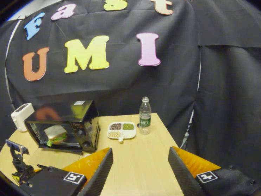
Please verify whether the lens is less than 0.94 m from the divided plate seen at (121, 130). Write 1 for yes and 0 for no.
1

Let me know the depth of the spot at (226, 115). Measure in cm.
Around 51.9 cm.

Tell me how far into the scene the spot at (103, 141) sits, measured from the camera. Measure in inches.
The camera is 20.9 in from the spot at (103, 141).

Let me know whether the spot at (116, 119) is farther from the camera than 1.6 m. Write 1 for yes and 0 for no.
0

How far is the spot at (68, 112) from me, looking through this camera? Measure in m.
0.453 m or so.

